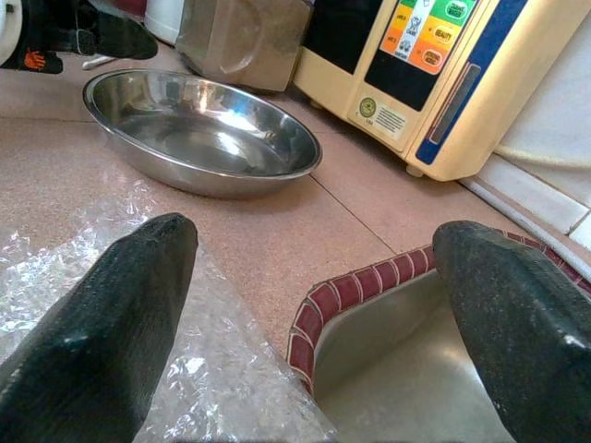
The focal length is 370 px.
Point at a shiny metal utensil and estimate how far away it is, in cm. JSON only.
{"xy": [201, 136], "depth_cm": 29.7}
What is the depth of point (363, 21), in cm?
35.7
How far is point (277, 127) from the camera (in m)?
0.327
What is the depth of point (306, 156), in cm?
28.2
